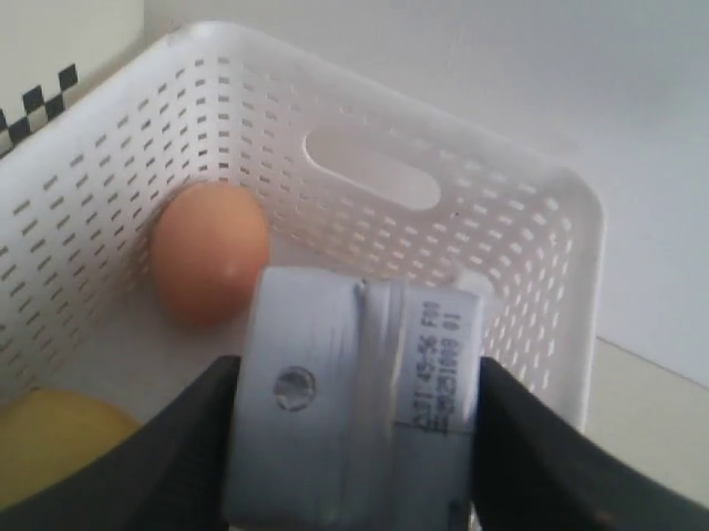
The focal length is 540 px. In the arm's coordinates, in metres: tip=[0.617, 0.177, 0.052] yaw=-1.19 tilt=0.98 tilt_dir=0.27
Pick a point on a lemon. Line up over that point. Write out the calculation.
Lemon: at (55, 444)
Where the gripper would land: (359, 396)
Offset right in the image ≈ -0.067 m
Offset up in the image ≈ -0.006 m
Image right, in the arm's axes = (cos(yaw), sin(yaw)) = (cos(-1.19), sin(-1.19)) = (0.372, -0.928)
Image up, in the arm's axes = (-sin(yaw), cos(yaw)) = (0.928, 0.372)
Move = offset right × image right + offset up × image up = -0.067 × (0.372, -0.928) + (-0.006) × (0.928, 0.372) = (-0.030, 0.060) m
Goal = tip + move = (0.617, 0.177) + (-0.030, 0.060) = (0.587, 0.237) m
Length of the move = √((-0.030)² + 0.060²) = 0.067 m
Lined up already (within 0.02 m)? 0.067 ≥ 0.02, so no
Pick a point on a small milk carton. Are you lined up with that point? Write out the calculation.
Small milk carton: at (334, 444)
Where the gripper would land: (359, 396)
Offset right in the image ≈ -0.009 m
Offset up in the image ≈ -0.017 m
Image right, in the arm's axes = (cos(yaw), sin(yaw)) = (cos(-1.19), sin(-1.19)) = (0.372, -0.928)
Image up, in the arm's axes = (-sin(yaw), cos(yaw)) = (0.928, 0.372)
Move = offset right × image right + offset up × image up = -0.009 × (0.372, -0.928) + (-0.017) × (0.928, 0.372) = (-0.019, 0.002) m
Goal = tip + move = (0.617, 0.177) + (-0.019, 0.002) = (0.598, 0.179) m
Length of the move = √((-0.019)² + 0.002²) = 0.019 m
Lined up (within 0.02 m)? 0.019 < 0.02, so yes
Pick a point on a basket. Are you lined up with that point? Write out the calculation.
Basket: at (366, 111)
Where the gripper would land: (359, 396)
Offset right in the image ≈ 0.003 m
Offset up in the image ≈ 0.100 m
Image right, in the arm's axes = (cos(yaw), sin(yaw)) = (cos(-1.19), sin(-1.19)) = (0.372, -0.928)
Image up, in the arm's axes = (-sin(yaw), cos(yaw)) = (0.928, 0.372)
Move = offset right × image right + offset up × image up = 0.003 × (0.372, -0.928) + 0.100 × (0.928, 0.372) = (0.094, 0.034) m
Goal = tip + move = (0.617, 0.177) + (0.094, 0.034) = (0.711, 0.211) m
Length of the move = √(0.094² + 0.034²) = 0.100 m
Lined up (within 0.02 m)? 0.100 ≥ 0.02, so no
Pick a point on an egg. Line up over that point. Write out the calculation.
Egg: at (208, 252)
Where the gripper would land: (359, 396)
Offset right in the image ≈ -0.044 m
Offset up in the image ≈ 0.065 m
Image right, in the arm's axes = (cos(yaw), sin(yaw)) = (cos(-1.19), sin(-1.19)) = (0.372, -0.928)
Image up, in the arm's axes = (-sin(yaw), cos(yaw)) = (0.928, 0.372)
Move = offset right × image right + offset up × image up = -0.044 × (0.372, -0.928) + 0.065 × (0.928, 0.372) = (0.044, 0.065) m
Goal = tip + move = (0.617, 0.177) + (0.044, 0.065) = (0.661, 0.242) m
Length of the move = √(0.044² + 0.065²) = 0.078 m
Lined up already (within 0.02 m)? 0.078 ≥ 0.02, so no
